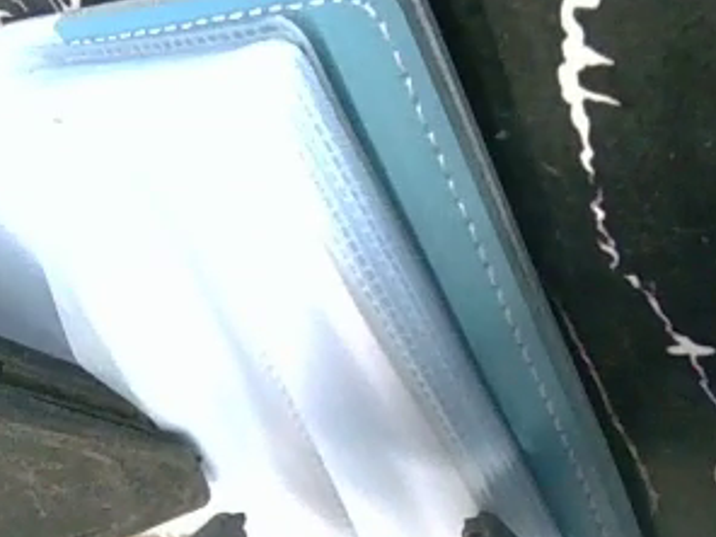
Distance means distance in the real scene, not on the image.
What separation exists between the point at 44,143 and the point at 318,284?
5.1cm

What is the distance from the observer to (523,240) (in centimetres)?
11.6

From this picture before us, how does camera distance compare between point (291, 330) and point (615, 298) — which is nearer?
point (615, 298)

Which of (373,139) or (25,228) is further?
(25,228)

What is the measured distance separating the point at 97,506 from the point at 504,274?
0.09m

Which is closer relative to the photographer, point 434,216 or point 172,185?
point 434,216

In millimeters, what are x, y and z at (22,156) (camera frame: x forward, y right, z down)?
(164, -51, -17)

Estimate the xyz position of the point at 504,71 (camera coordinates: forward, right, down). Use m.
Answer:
(0.104, 0.014, -0.019)

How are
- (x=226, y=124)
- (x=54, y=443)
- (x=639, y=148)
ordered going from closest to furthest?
(x=639, y=148), (x=226, y=124), (x=54, y=443)

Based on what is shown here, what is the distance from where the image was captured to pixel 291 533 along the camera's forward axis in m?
0.19

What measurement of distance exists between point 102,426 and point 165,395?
0.01m

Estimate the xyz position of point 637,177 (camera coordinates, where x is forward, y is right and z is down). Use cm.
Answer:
(10.0, 2.6, -0.8)

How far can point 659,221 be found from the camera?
0.10 m

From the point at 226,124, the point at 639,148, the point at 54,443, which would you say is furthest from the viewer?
the point at 54,443

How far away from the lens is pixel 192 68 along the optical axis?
0.12m

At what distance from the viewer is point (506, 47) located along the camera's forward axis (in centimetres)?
10.1

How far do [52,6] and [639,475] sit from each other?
0.10 metres

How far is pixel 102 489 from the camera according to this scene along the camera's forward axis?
0.556ft

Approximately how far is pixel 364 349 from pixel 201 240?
0.091 feet

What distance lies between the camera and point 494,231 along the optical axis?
11.3 cm

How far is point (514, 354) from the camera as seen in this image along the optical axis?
0.12 metres

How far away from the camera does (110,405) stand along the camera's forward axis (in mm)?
172
